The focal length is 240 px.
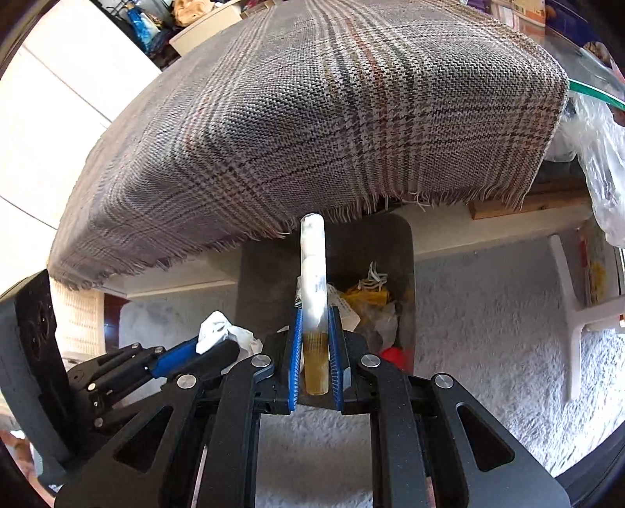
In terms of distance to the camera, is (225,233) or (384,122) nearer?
(384,122)

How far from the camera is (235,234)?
0.247 meters

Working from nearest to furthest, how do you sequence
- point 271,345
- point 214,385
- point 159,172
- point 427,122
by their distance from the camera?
point 214,385 < point 271,345 < point 427,122 < point 159,172

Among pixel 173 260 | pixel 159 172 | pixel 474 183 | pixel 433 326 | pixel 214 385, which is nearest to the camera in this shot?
pixel 214 385

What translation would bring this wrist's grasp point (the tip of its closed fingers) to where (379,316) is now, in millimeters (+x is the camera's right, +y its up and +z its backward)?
(96, -48, -199)

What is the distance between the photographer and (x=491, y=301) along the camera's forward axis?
34.4 cm

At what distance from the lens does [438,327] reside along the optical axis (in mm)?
370

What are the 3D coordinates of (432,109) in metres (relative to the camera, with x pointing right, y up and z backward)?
(0.069, 0.085, -0.106)

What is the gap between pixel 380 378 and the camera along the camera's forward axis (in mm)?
68

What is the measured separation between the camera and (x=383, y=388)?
0.063 meters

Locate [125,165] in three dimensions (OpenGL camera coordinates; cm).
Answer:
(-18.9, 9.3, -17.7)

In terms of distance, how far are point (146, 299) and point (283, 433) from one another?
1.960ft

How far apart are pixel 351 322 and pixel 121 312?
35.74 inches

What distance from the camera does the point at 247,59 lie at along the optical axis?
15.6 centimetres

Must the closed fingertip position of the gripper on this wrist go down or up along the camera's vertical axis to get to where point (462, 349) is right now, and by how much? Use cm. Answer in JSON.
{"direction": "down", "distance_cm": 12.6}

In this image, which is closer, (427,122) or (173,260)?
(427,122)

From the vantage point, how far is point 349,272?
38.4 cm

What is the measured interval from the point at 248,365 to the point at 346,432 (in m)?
0.420

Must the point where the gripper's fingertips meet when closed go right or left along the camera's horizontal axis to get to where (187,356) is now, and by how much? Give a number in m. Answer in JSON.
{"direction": "left", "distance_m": 0.088}

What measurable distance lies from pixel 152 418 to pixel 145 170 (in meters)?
0.174

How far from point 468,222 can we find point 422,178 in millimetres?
274

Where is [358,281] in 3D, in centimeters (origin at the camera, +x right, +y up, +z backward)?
(7.6, -4.0, -38.7)

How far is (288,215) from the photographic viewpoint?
22.0cm

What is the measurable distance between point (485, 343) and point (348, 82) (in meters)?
0.444

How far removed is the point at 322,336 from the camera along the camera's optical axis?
11.4 cm

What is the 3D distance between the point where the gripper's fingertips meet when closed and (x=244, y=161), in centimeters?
11.2
